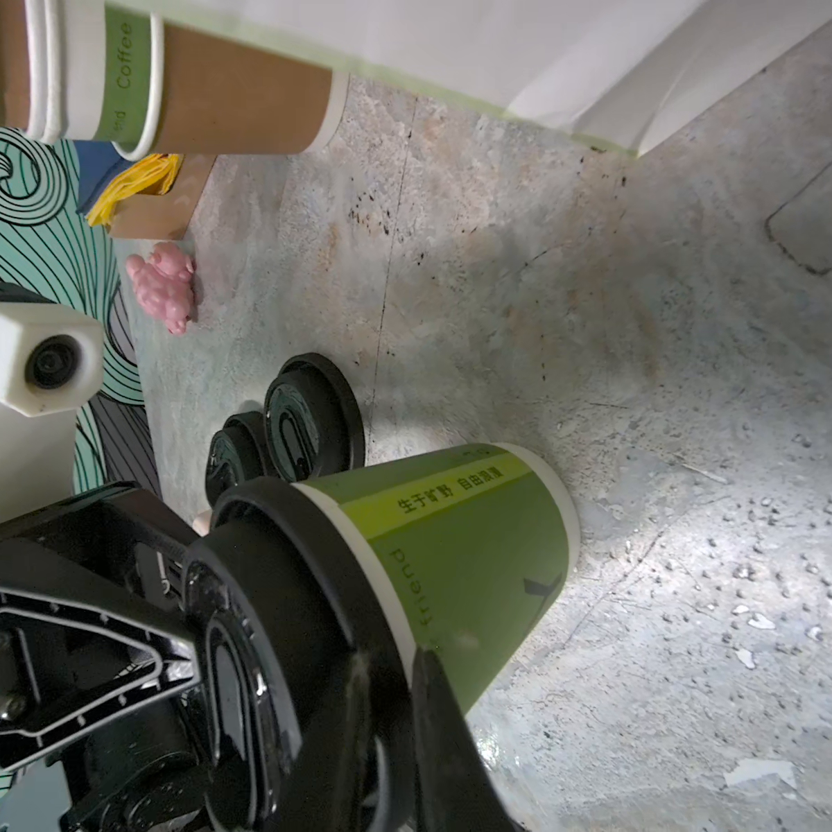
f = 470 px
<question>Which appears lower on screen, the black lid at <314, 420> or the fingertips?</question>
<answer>the fingertips</answer>
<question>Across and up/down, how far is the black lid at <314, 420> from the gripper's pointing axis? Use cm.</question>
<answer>3.6 cm to the left, 3.4 cm down</answer>
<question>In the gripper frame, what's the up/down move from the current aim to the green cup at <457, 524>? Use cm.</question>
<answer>0.3 cm up</answer>
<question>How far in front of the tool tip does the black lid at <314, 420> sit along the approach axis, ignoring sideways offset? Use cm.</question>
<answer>16.7 cm</answer>
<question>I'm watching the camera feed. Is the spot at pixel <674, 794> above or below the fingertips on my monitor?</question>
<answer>below</answer>
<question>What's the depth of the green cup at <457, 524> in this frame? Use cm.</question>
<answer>13.0 cm</answer>
